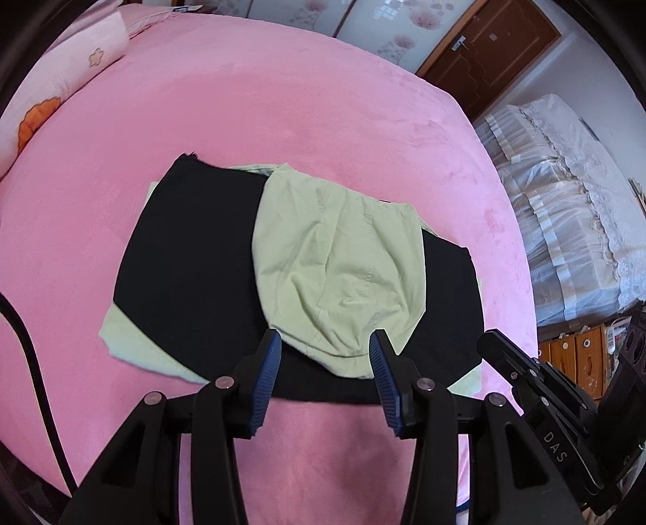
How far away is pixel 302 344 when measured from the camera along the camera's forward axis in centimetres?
27.7

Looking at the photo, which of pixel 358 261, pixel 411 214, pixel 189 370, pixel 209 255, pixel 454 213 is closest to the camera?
pixel 189 370

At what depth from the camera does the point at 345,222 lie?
0.36 meters

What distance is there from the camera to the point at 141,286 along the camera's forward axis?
225mm

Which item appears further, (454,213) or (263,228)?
(454,213)

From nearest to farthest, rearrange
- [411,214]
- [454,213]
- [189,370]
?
[189,370] < [411,214] < [454,213]

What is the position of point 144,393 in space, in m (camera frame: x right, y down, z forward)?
(-0.191, 0.129, 0.195)

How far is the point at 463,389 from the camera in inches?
13.57

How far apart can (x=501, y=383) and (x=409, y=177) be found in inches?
19.40

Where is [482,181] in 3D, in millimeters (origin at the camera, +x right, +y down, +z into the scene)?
(535, -307, 666)

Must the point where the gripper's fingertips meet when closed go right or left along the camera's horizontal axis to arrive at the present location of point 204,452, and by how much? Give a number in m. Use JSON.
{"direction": "left", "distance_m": 0.029}

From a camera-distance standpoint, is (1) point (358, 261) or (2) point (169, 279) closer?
(2) point (169, 279)

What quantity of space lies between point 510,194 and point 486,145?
1.719ft

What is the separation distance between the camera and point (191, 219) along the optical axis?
27.5 cm

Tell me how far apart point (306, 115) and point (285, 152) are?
148 millimetres

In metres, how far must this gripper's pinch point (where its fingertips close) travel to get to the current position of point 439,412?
0.08

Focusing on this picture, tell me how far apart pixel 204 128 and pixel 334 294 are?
1.188 feet

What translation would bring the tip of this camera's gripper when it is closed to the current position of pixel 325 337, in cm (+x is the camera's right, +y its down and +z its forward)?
(0.4, 4.0, 16.2)

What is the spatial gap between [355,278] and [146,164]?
1.200 ft

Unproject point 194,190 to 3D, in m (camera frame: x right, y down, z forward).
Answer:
(-0.169, -0.111, 0.288)

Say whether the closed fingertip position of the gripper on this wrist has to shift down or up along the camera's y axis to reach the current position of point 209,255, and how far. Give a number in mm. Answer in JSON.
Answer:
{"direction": "up", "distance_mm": 57}

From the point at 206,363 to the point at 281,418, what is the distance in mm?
102

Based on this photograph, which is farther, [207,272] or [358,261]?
[358,261]

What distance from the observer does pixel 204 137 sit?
345 mm

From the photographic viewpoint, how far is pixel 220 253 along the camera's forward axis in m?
0.28

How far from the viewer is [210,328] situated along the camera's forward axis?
0.24 meters

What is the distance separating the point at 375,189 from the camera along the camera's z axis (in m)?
0.43
